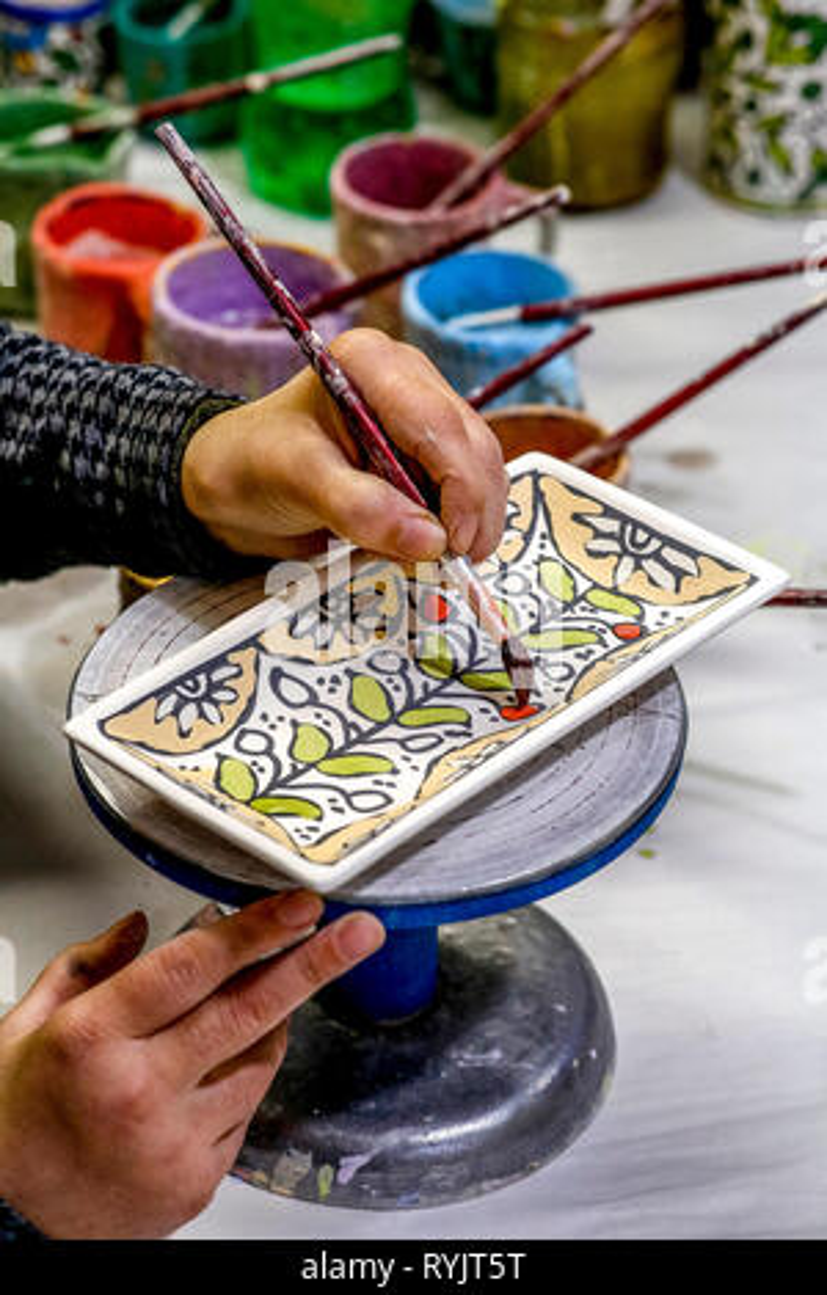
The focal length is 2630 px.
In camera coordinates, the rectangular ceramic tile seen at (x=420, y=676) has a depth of 75.8 centimetres.
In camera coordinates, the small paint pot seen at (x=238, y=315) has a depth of 107.1 centimetres.
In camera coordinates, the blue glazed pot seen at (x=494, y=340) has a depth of 98.4 centimetres.
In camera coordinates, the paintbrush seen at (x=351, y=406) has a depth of 74.6 centimetres.
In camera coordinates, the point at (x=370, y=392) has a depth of 75.4 centimetres.
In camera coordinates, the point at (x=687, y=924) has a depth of 89.0 centimetres.
